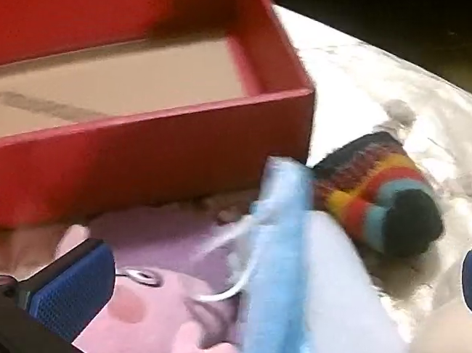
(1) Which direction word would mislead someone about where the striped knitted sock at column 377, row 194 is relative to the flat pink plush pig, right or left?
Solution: left
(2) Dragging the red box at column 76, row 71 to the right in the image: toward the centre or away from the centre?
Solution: toward the centre
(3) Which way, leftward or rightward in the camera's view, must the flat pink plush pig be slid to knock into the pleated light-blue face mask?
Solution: rightward
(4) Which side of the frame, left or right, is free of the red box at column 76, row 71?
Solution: right
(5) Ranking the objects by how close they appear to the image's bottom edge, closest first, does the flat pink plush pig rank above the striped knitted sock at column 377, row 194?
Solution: yes
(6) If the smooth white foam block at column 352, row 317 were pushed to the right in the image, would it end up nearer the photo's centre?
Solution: no
